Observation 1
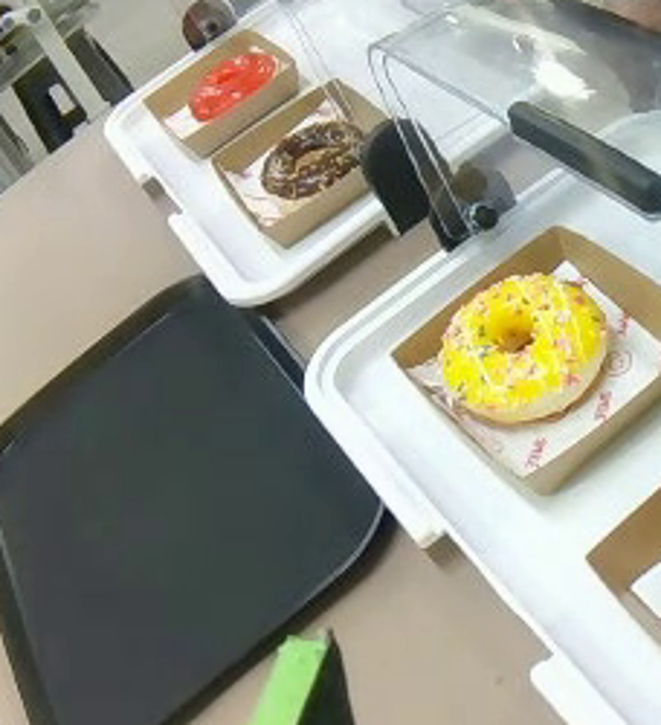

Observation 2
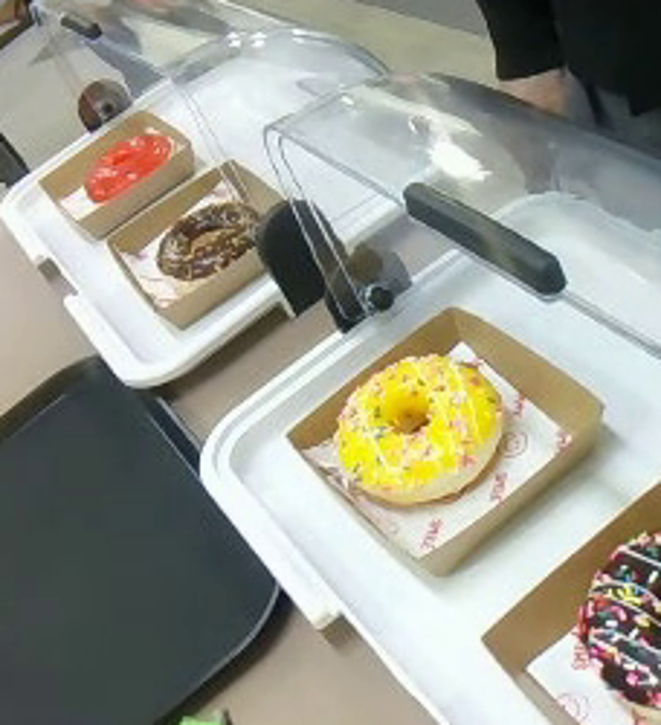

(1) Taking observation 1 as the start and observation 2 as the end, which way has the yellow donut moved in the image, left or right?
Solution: Left
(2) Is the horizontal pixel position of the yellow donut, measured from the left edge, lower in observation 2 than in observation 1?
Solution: Yes
